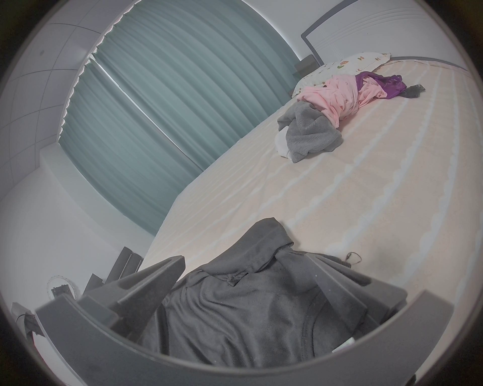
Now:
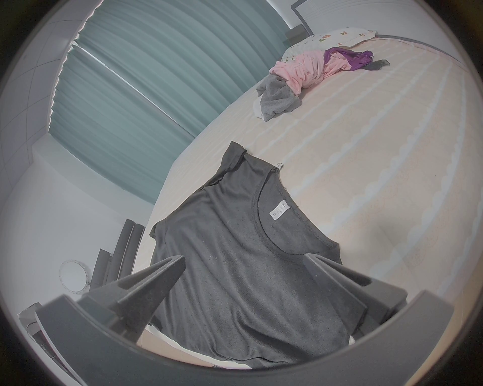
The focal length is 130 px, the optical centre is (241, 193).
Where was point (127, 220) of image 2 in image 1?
[125, 248]
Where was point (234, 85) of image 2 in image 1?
[245, 119]
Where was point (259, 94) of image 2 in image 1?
[282, 127]
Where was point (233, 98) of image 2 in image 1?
[244, 133]
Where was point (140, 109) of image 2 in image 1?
[148, 136]
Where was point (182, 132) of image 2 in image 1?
[189, 164]
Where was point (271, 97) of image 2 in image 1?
[304, 130]
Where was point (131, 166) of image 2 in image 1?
[134, 193]
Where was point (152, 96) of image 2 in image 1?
[161, 125]
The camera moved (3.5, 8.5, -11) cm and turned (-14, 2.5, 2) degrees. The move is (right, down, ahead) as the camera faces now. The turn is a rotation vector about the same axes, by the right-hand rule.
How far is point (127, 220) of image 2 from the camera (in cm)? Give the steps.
Match in image 1: (125, 248)
Lens distortion: too large to triangulate
Depth ~ 175.0 cm
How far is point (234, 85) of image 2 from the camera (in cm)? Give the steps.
Match in image 1: (245, 119)
Lens distortion: too large to triangulate
Depth ~ 114.5 cm
